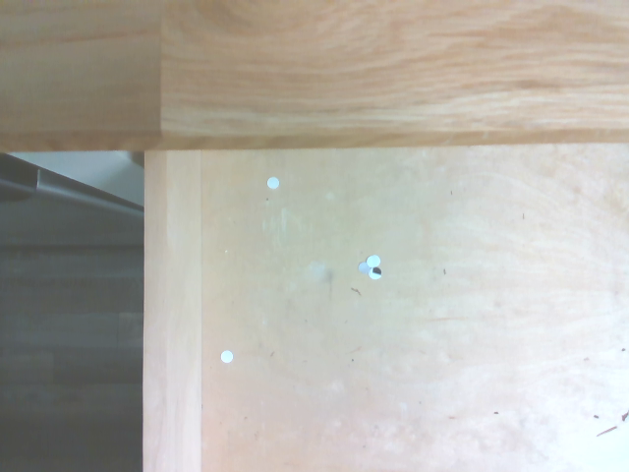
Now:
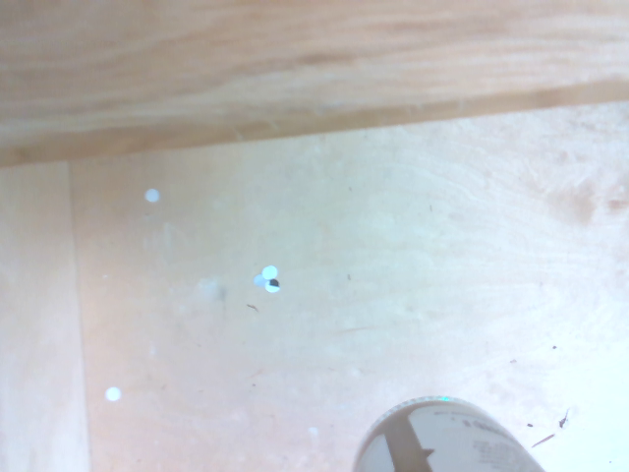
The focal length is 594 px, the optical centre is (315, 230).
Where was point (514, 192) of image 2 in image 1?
[599, 208]
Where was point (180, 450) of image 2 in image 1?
[280, 414]
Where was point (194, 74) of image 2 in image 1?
[430, 88]
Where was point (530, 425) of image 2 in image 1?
[596, 416]
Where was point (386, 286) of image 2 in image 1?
[477, 283]
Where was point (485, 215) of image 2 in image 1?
[571, 227]
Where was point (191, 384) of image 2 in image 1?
[295, 355]
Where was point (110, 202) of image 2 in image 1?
[237, 185]
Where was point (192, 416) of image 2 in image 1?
[294, 384]
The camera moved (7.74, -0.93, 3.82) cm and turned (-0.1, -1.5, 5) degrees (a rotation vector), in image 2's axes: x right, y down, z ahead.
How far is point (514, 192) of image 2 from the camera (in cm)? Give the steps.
Match in image 1: (599, 208)
Lens distortion: small
Without the rotation = (599, 208) rotated by (0.1, 1.5, -5) degrees = (615, 181)
Parallax in x = 615 - 514 = 101 px
Pixels from centre = 615 - 315 = 300 px
Depth = (focal length × move right - pixels from centre × move ahead) / parallax = (594 × 7.74 - 300 × 3.82) / 101 = (4597.56 - 1146) / 101 = 3451.56 / 101 = 34.2 cm
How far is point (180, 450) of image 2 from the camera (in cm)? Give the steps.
Match in image 1: (280, 414)
Lens distortion: small
Without the rotation = (280, 414) rotated by (0.1, 1.5, -5) degrees = (312, 414)
Parallax in x = 312 - 180 = 132 px
Pixels from centre = 312 - 315 = -3 px
Depth = (focal length × move right - pixels from centre × move ahead) / parallax = (594 × 7.74 - (-3) × 3.82) / 132 = (4597.56 - (-11.46)) / 132 = 4609.02 / 132 = 34.9 cm
